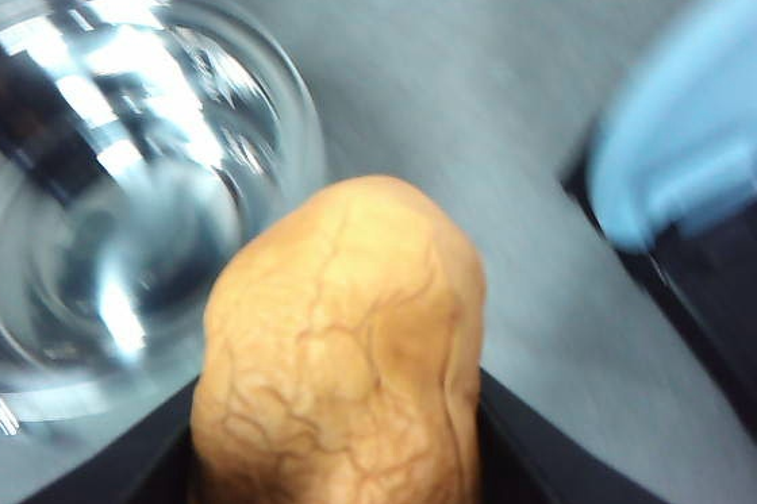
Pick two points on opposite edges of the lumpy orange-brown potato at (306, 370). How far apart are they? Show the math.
Physical size ~ 4.4 cm
Opposite edges: (202, 367), (478, 375)
Apparent size = sqrt((478 - 202)**2 + (375 - 367)**2) = 276 px
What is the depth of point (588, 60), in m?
0.467
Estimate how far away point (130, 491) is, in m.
0.079
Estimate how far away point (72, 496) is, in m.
0.077
